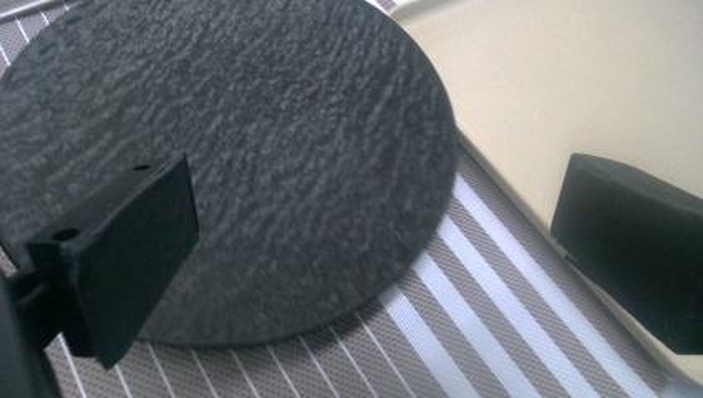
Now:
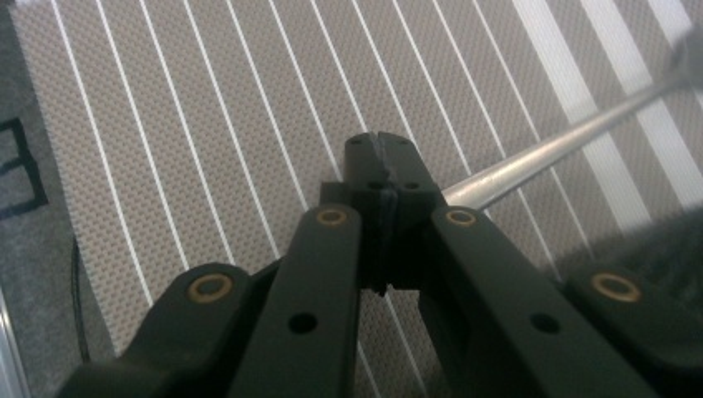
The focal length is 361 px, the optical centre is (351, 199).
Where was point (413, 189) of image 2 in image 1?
moved
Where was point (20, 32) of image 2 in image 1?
out of view
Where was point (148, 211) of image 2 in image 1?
out of view
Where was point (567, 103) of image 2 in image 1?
out of view
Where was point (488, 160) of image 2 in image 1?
out of view
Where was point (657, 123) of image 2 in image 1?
out of view
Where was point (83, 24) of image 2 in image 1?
out of view
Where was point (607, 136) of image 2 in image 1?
out of view
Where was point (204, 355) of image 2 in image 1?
on the gripper
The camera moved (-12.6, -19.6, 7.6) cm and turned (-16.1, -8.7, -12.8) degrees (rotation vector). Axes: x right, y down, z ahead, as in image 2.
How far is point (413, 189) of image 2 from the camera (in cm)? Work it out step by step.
In image 1: it moved, so can't triangulate
Depth ≈ 8.2 cm
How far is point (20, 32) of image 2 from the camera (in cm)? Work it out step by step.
In image 1: out of view, so can't triangulate
Depth ≈ 10.7 cm
